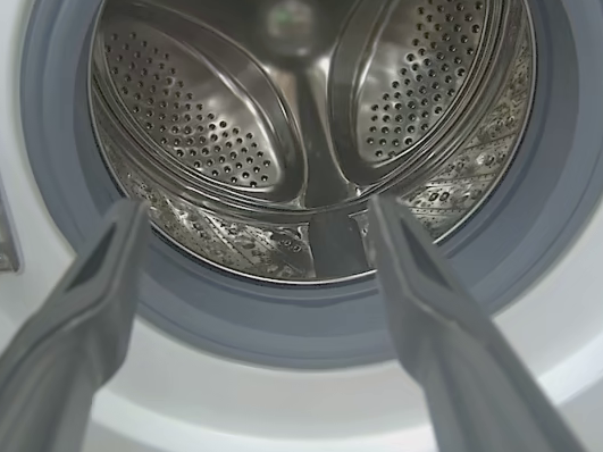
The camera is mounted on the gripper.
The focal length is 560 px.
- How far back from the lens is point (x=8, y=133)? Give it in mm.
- Point (x=8, y=133) sits 312 millimetres from the camera.
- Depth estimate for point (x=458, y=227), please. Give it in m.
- In this image, the depth of point (x=458, y=227) is roughly 0.442 metres.
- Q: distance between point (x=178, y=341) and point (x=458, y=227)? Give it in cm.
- Point (x=178, y=341) and point (x=458, y=227) sit about 22.6 centimetres from each other.
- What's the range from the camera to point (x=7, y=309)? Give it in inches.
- The camera sees point (x=7, y=309) at a depth of 14.6 inches.
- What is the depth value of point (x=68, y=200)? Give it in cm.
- The distance between the lens and point (x=68, y=200) is 33.4 centimetres.
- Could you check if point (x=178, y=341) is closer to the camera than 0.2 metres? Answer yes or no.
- No.
